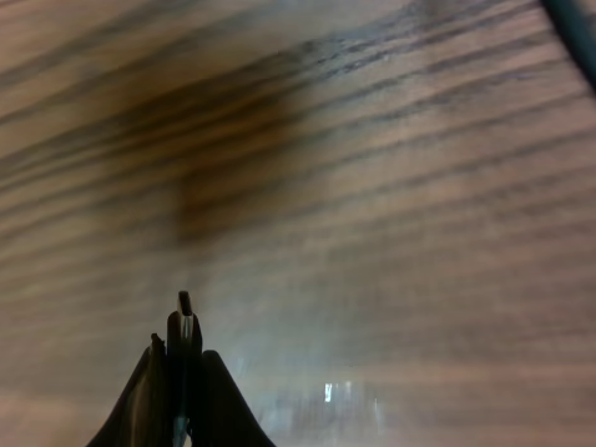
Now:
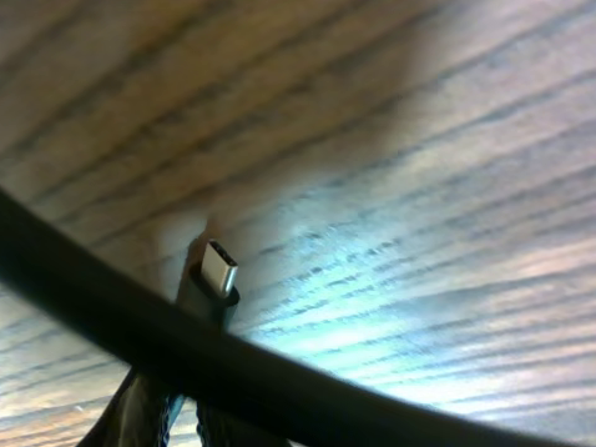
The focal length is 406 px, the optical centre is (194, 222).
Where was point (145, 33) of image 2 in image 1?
[530, 138]
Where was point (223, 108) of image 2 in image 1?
[553, 190]
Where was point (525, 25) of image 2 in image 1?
out of view
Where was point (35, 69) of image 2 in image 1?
[454, 140]
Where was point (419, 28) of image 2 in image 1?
out of view
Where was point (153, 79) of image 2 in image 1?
[521, 164]
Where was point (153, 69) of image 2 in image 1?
[524, 158]
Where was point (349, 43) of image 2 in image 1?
out of view
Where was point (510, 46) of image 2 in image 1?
out of view
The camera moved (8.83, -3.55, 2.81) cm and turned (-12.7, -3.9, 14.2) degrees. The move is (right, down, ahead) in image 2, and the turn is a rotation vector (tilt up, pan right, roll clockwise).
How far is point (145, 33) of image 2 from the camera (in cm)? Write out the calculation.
In image 1: (530, 138)
Lens distortion: small
With the camera's turn undone = (530, 138) rotated by (12.7, 3.9, -14.2) degrees = (569, -72)
Disparity in x = 569 - 145 = 424 px
Pixels from centre = 569 - 194 = 375 px
Depth = (focal length * move right - pixels from centre * move ahead) / disparity = (406 * 8.83 - 375 * 2.81) / 424 = (3584.98 - 1053.75) / 424 = 2531.23 / 424 = 6.0 cm
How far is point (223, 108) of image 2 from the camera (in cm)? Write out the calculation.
In image 1: (553, 190)
Lens distortion: small
With the camera's turn undone = (553, 190) rotated by (12.7, 3.9, -14.2) degrees = (601, -14)
Disparity in x = 601 - 223 = 378 px
Pixels from centre = 601 - 194 = 407 px
Depth = (focal length * move right - pixels from centre * move ahead) / disparity = (406 * 8.83 - 407 * 2.81) / 378 = (3584.98 - 1143.67) / 378 = 2441.31 / 378 = 6.5 cm
